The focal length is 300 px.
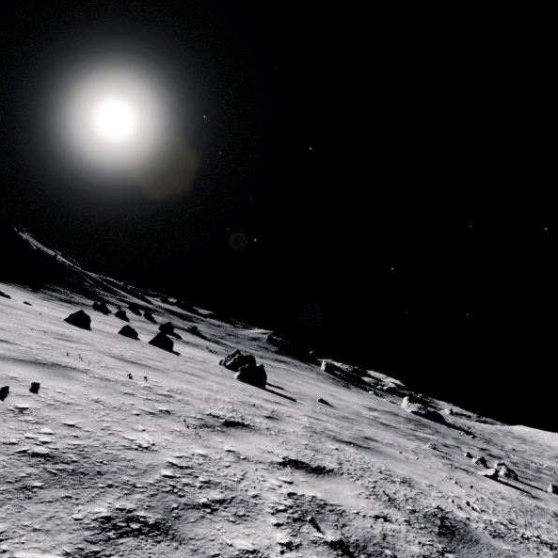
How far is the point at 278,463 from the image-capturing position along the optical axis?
102 inches

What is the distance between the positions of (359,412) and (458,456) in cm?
857

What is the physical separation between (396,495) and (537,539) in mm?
1444

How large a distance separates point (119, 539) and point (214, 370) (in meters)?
11.1

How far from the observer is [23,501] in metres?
1.11

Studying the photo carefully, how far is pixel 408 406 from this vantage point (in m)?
55.6

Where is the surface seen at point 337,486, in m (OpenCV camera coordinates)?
(0.47, 1.71, 2.51)

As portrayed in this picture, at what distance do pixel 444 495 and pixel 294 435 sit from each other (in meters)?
1.77

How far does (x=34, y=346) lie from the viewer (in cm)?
401

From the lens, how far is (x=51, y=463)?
142 centimetres

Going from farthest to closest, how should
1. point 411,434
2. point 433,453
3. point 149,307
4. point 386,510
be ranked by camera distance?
1. point 149,307
2. point 411,434
3. point 433,453
4. point 386,510

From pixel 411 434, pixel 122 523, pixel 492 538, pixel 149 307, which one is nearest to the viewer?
pixel 122 523

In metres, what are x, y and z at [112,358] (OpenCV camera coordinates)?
(-3.00, 1.43, 5.34)

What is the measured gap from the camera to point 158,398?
3471 mm

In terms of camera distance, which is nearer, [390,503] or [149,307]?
[390,503]

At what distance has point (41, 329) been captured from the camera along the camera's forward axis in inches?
231

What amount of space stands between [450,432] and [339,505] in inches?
1563

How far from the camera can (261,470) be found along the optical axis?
228 cm

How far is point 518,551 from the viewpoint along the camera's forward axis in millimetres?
2441

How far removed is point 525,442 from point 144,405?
93722 mm

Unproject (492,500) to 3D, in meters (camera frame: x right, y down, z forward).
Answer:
(2.82, 2.94, 4.13)

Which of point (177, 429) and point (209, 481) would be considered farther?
point (177, 429)

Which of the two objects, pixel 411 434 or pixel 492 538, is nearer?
pixel 492 538
